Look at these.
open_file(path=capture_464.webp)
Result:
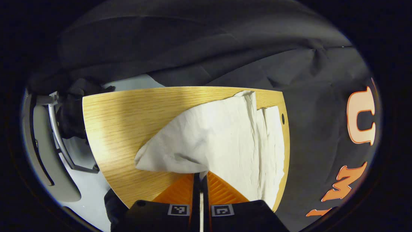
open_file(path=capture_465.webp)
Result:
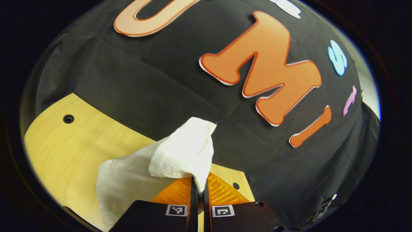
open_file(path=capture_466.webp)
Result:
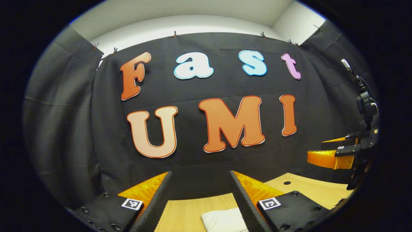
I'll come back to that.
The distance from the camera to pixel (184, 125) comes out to 39.9 centimeters.
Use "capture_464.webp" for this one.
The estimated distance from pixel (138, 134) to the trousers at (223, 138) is 11.3 centimeters.
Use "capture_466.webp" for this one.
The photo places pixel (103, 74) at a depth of 35.0 centimeters.
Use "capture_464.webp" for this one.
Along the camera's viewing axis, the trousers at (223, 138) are 16.7 centimeters out.
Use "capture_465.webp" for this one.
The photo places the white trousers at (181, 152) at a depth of 13.7 centimeters.
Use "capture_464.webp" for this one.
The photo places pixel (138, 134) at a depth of 9.9 centimeters.
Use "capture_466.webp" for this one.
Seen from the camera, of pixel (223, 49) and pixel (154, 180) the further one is pixel (223, 49).
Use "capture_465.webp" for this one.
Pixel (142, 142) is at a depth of 41.9 centimeters.
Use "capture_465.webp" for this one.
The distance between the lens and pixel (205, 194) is 8.4 centimeters.
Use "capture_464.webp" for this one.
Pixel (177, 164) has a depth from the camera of 11.2 centimeters.
